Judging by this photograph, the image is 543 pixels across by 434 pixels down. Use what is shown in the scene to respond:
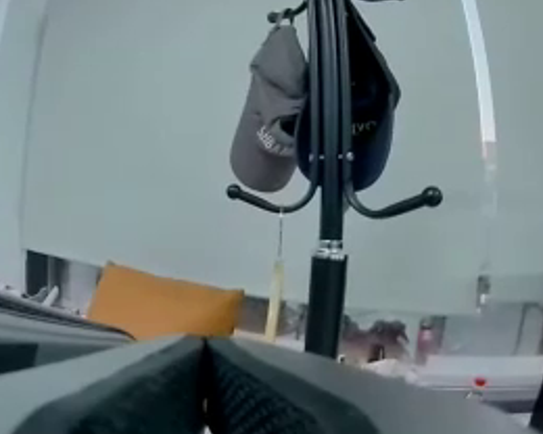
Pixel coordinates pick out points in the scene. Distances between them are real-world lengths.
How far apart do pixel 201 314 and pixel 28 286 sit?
113.1 centimetres

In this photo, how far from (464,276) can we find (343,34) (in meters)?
0.705

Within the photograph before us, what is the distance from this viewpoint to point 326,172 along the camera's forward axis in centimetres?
41.8

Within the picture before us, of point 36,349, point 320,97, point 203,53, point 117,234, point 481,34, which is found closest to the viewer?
point 36,349

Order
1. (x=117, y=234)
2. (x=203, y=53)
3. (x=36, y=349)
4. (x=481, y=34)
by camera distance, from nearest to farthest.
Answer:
(x=36, y=349), (x=481, y=34), (x=203, y=53), (x=117, y=234)

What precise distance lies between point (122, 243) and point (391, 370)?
939 mm

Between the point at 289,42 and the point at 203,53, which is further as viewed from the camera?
the point at 203,53

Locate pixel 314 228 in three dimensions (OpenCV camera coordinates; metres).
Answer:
(0.118, 0.032, 0.882)

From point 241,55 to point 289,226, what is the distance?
0.546 meters

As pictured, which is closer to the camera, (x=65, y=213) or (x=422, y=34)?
(x=422, y=34)

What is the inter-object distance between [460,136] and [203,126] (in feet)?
2.416

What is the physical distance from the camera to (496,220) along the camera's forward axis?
777 millimetres

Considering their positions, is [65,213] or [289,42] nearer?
[289,42]

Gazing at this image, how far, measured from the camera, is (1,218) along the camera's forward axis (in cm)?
107.4

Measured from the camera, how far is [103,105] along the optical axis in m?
1.028

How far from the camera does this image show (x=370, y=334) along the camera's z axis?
3.835 ft

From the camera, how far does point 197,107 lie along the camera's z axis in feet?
3.093

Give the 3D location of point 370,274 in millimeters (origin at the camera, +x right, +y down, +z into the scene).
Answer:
(267, 155, 855)

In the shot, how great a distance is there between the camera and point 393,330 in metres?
1.177

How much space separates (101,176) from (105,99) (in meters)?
0.301

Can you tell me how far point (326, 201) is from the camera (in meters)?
0.422

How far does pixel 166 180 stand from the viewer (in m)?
0.980

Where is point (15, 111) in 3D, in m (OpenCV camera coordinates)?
(-1.136, -0.459, 1.071)
